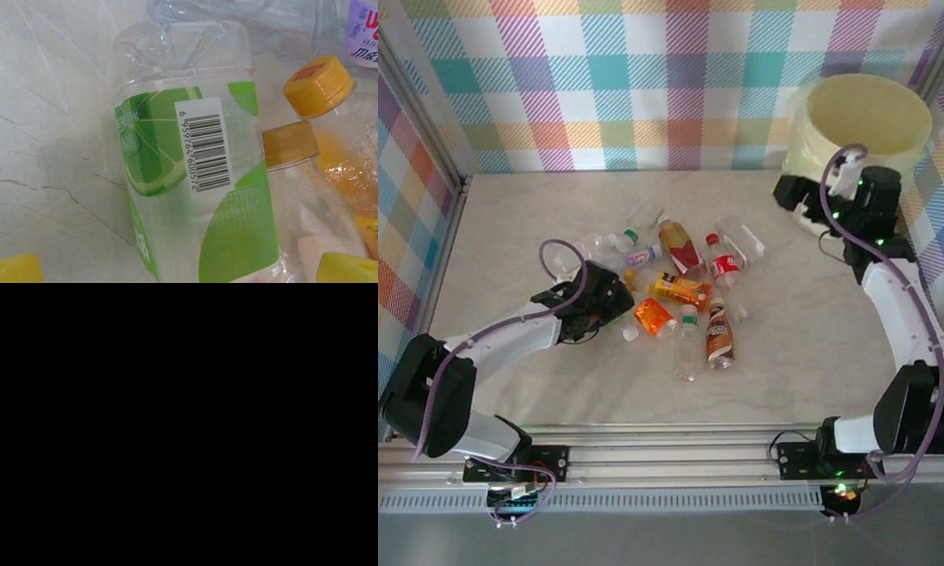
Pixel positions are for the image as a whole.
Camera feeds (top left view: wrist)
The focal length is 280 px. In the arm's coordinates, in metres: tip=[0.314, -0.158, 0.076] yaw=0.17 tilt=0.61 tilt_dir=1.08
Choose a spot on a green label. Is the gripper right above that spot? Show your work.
Green label: pixel (195, 198)
Going straight down, the gripper lands at: (171, 262)
Offset right in the picture ≈ 0.006 m
Offset up in the picture ≈ 0.023 m
Picture right, in the arm's axes = (cos(yaw), sin(yaw)) = (cos(0.17), sin(0.17)) = (0.986, 0.169)
Picture up, in the arm's axes = (-sin(yaw), cos(yaw)) = (-0.169, 0.986)
Move = offset right × picture right + offset up × picture up = 0.006 × (0.986, 0.169) + 0.023 × (-0.169, 0.986) = (0.002, 0.024) m
Target = tip + move = (0.314, -0.158) + (0.002, 0.024) = (0.316, -0.134) m
Length of the move = √(0.002² + 0.024²) = 0.024 m
Lined up (within 0.02 m)? 0.024 ≥ 0.02, so no
